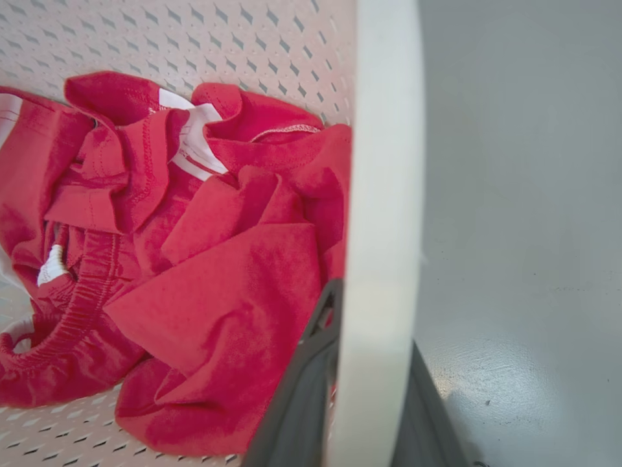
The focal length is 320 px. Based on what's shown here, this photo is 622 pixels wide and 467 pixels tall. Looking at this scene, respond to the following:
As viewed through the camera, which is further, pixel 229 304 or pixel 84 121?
pixel 84 121

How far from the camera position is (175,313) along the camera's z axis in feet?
0.476

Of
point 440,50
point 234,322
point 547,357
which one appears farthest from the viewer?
point 440,50

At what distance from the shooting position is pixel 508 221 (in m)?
0.173

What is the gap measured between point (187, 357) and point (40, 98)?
0.192 meters

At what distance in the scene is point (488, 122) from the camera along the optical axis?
179mm

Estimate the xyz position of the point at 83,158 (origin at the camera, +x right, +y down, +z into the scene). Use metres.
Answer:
(-0.136, -0.045, 0.206)

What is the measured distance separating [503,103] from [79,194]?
0.257m

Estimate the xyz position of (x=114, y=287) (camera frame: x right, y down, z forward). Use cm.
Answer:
(-11.7, 3.2, 20.5)

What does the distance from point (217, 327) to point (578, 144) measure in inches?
8.39

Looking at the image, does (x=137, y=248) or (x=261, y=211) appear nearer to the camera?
(x=261, y=211)

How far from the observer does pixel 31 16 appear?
16.4 centimetres

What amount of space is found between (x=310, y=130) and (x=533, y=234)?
0.141 m

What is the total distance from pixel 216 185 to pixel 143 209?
0.069 meters

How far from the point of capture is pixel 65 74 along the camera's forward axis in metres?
0.204

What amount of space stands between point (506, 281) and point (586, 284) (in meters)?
0.042

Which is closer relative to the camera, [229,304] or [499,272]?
[229,304]

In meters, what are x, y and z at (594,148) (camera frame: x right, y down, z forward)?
(0.160, -0.048, 0.159)

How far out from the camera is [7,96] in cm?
20.9

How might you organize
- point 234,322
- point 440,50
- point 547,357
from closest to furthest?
point 234,322 < point 547,357 < point 440,50

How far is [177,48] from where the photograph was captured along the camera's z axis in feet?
0.580

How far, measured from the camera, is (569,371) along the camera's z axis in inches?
6.24

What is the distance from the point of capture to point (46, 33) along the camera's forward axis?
0.174 m
